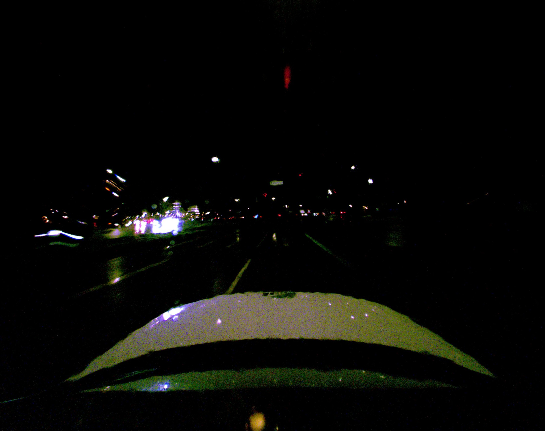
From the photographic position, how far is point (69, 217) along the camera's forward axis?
51049mm

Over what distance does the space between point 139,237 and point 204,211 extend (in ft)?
28.0

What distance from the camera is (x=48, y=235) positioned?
1807 centimetres

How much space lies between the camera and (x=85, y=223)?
25.8m

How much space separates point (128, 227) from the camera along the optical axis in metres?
39.5

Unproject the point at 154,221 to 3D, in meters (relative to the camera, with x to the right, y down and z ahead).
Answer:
(-26.42, 1.65, 44.30)

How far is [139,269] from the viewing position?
6.03 metres

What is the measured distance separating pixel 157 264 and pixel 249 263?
3.04m

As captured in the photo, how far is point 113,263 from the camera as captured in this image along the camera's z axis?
7.05m

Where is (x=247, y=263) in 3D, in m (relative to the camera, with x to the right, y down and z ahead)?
(-0.95, 1.60, 6.75)

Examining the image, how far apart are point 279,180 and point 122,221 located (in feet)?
108

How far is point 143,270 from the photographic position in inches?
237

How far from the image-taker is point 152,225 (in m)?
43.9

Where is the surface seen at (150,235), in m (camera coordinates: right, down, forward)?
(-10.56, 1.72, 17.04)

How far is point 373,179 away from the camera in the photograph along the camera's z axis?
111 feet

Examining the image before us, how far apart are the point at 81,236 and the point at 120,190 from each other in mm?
8120
